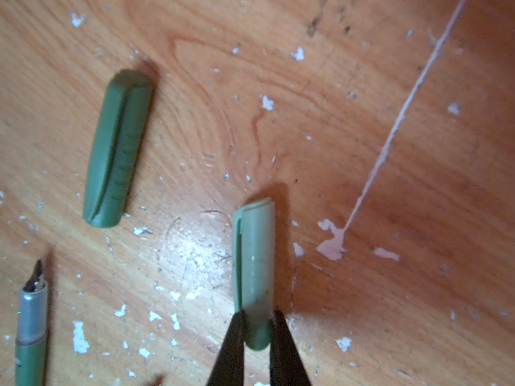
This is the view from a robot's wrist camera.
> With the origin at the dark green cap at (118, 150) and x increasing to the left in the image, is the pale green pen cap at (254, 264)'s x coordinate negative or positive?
negative
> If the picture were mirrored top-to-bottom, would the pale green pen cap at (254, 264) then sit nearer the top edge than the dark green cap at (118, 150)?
yes
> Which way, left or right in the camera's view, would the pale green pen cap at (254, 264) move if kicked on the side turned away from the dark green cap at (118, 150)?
left
